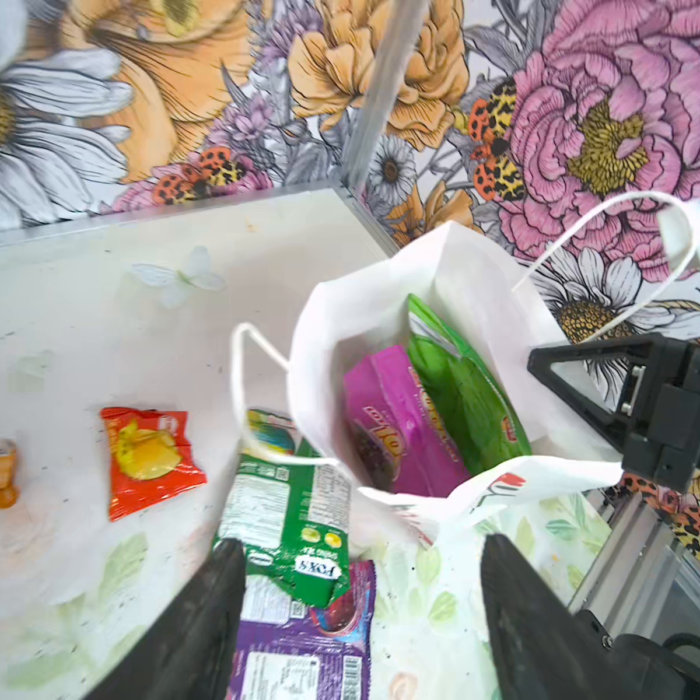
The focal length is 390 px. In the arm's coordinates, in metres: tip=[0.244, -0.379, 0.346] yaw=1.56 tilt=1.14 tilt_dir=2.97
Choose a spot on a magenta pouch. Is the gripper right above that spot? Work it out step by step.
Magenta pouch: at (390, 418)
Spot straight below the gripper: (247, 629)
Gap right in the image ≈ 0.079 m
Gap up in the image ≈ 0.130 m
Image right, in the arm's axes = (cos(yaw), sin(yaw)) = (cos(1.56), sin(1.56)) = (0.011, 1.000)
Image up, in the arm's axes = (-sin(yaw), cos(yaw)) = (-1.000, 0.011)
Move = gap right × image right + gap up × image up = 0.079 × (0.011, 1.000) + 0.130 × (-1.000, 0.011) = (-0.129, 0.080) m
Target = tip + move = (0.244, -0.379) + (-0.129, 0.080) = (0.115, -0.299) m
Length of the move = √((-0.129)² + 0.080²) = 0.152 m
Lined up (within 0.02 m)? 0.152 ≥ 0.02, so no
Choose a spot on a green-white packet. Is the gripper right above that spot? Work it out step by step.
Green-white packet: at (288, 503)
Spot straight below the gripper: (247, 629)
Gap right in the image ≈ 0.020 m
Gap up in the image ≈ 0.096 m
Image right, in the arm's axes = (cos(yaw), sin(yaw)) = (cos(1.56), sin(1.56)) = (0.011, 1.000)
Image up, in the arm's axes = (-sin(yaw), cos(yaw)) = (-1.000, 0.011)
Move = gap right × image right + gap up × image up = 0.020 × (0.011, 1.000) + 0.096 × (-1.000, 0.011) = (-0.096, 0.021) m
Target = tip + move = (0.244, -0.379) + (-0.096, 0.021) = (0.148, -0.358) m
Length of the move = √((-0.096)² + 0.021²) = 0.098 m
Lined up (within 0.02 m)? 0.098 ≥ 0.02, so no
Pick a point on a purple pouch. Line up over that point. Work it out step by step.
Purple pouch: at (305, 648)
Spot straight below the gripper: (247, 629)
Gap right in the image ≈ 0.047 m
Gap up in the image ≈ -0.013 m
Image right, in the arm's axes = (cos(yaw), sin(yaw)) = (cos(1.56), sin(1.56)) = (0.011, 1.000)
Image up, in the arm's axes = (-sin(yaw), cos(yaw)) = (-1.000, 0.011)
Move = gap right × image right + gap up × image up = 0.047 × (0.011, 1.000) + (-0.013) × (-1.000, 0.011) = (0.014, 0.047) m
Target = tip + move = (0.244, -0.379) + (0.014, 0.047) = (0.258, -0.332) m
Length of the move = √(0.014² + 0.047²) = 0.049 m
Lined up before moving (within 0.02 m)? 0.049 ≥ 0.02, so no
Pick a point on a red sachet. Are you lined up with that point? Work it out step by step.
Red sachet: at (151, 462)
Spot straight below the gripper: (247, 629)
Gap right in the image ≈ -0.114 m
Gap up in the image ≈ 0.123 m
Image right, in the arm's axes = (cos(yaw), sin(yaw)) = (cos(1.56), sin(1.56)) = (0.011, 1.000)
Image up, in the arm's axes = (-sin(yaw), cos(yaw)) = (-1.000, 0.011)
Move = gap right × image right + gap up × image up = -0.114 × (0.011, 1.000) + 0.123 × (-1.000, 0.011) = (-0.124, -0.113) m
Target = tip + move = (0.244, -0.379) + (-0.124, -0.113) = (0.120, -0.492) m
Length of the move = √((-0.124)² + (-0.113)²) = 0.168 m
Lined up (within 0.02 m)? 0.168 ≥ 0.02, so no
